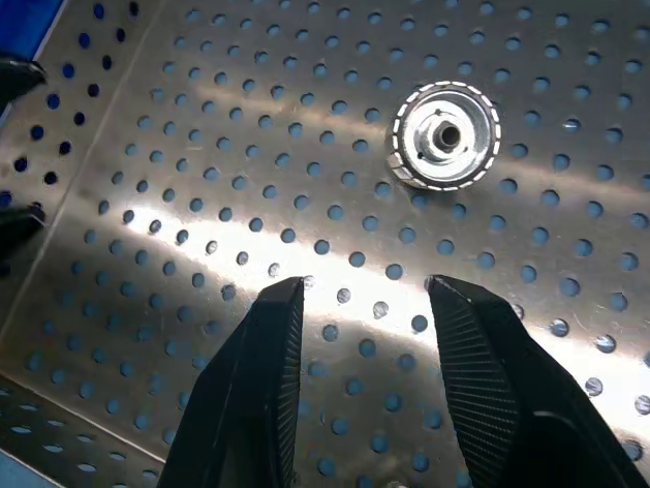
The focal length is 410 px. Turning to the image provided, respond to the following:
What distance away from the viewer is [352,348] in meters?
0.18

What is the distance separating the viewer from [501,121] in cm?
19.1

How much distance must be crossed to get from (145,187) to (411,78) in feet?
0.50

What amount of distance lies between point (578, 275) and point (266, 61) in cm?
18.5

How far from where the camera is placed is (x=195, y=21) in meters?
0.23

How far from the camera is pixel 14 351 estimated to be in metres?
0.22

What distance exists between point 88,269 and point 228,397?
0.19 metres

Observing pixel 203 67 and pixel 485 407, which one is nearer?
pixel 485 407

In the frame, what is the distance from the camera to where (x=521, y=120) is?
19.0 centimetres

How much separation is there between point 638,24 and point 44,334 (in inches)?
13.10

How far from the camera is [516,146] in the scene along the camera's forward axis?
18.9cm

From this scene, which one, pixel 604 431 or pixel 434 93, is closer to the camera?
pixel 604 431

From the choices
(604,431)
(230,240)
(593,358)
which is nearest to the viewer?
(604,431)

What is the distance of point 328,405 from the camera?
183 millimetres

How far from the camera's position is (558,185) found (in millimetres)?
182

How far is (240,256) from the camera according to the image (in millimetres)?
203

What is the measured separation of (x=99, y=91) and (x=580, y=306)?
0.27 metres

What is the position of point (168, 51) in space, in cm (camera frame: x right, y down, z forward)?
(-9.1, -11.2, 23.3)

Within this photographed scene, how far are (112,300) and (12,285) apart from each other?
0.06 meters

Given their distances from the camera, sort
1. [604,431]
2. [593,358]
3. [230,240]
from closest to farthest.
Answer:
[604,431]
[593,358]
[230,240]

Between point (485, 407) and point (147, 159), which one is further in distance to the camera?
point (147, 159)

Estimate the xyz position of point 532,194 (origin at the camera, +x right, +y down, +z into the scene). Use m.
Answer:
(0.093, -0.022, 0.183)

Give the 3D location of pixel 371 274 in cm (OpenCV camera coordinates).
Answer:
(2.1, 1.4, 18.9)
